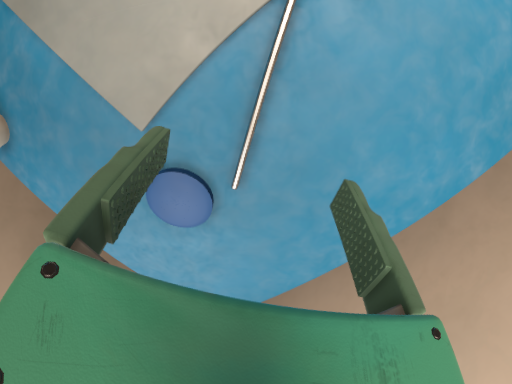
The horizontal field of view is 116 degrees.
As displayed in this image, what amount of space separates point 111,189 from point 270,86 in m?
0.254

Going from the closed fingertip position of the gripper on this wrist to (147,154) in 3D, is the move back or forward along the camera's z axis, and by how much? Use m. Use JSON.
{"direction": "back", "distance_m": 0.041}

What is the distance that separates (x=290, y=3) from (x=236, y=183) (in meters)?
0.243

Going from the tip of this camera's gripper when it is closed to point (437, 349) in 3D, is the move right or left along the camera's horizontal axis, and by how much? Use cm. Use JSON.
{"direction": "right", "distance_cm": 4.8}

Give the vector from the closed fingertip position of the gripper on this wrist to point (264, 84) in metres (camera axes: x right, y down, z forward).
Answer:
(0.010, -0.111, 0.128)

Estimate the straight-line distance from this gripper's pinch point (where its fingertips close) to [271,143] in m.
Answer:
0.196

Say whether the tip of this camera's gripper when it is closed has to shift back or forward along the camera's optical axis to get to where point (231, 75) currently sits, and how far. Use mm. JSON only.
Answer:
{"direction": "forward", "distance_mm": 136}

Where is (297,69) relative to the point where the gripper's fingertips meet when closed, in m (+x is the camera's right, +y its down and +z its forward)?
(0.049, -0.132, 0.128)

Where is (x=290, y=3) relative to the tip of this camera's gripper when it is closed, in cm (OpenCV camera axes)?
(3.7, -18.8, 7.1)

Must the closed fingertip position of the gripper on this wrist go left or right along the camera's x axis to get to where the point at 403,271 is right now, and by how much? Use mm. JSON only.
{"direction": "right", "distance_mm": 60}

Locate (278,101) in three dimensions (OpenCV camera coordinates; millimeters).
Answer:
(28, -112, 299)

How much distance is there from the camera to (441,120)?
0.293 meters

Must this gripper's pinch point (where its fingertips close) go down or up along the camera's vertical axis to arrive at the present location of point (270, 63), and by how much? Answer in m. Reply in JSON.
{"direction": "up", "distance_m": 0.131}

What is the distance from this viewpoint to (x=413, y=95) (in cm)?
27.8

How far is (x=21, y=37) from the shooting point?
222mm

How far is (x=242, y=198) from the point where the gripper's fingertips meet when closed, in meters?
0.245

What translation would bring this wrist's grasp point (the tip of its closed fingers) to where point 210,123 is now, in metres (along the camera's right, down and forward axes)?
(-0.059, -0.076, 0.173)

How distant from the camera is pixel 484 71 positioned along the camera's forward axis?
0.237m

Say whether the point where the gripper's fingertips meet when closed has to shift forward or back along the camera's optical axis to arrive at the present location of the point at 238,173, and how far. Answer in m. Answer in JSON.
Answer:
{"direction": "forward", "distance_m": 0.200}
